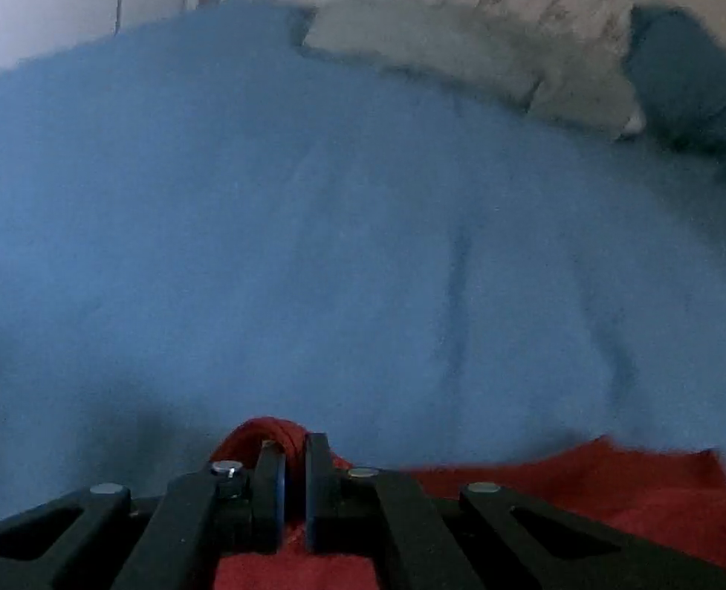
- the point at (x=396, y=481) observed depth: 10.3 centimeters
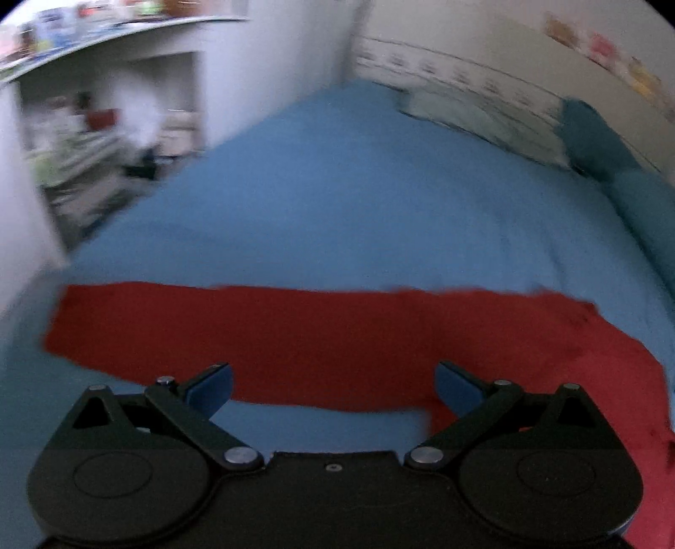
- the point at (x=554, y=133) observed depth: 90.6 centimeters
